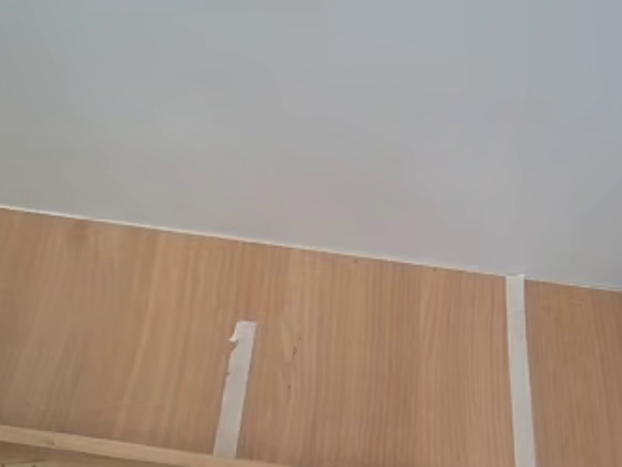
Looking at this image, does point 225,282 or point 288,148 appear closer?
point 288,148

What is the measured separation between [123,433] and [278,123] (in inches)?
7.19

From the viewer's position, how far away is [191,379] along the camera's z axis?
16.02 inches

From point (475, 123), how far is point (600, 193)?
0.09 meters

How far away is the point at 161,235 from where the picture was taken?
46.5 cm

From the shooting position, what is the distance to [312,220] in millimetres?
446

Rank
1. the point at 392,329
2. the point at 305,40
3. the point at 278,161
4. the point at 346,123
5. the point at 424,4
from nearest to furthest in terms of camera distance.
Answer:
the point at 424,4
the point at 305,40
the point at 346,123
the point at 278,161
the point at 392,329

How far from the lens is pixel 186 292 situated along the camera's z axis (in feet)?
1.45

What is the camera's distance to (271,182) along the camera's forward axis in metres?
0.42

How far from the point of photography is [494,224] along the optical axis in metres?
0.43

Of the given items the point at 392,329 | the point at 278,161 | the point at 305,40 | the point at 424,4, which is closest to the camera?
the point at 424,4

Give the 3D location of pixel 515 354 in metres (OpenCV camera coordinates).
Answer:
(0.123, 0.073, 0.433)

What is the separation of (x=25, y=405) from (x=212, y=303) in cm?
11.8

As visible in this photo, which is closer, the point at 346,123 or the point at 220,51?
the point at 220,51

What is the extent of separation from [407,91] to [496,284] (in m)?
0.16

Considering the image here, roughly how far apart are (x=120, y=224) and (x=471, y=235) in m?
0.22

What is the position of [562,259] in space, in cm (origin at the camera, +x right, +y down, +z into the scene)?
(15.6, 1.7, 45.0)

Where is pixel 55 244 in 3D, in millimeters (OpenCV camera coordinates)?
(-156, 8, 455)

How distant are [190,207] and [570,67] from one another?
0.23 m

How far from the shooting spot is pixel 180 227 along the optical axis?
467 millimetres

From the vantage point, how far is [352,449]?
0.39m

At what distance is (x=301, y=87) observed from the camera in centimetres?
36.6

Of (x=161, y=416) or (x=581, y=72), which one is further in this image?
(x=161, y=416)
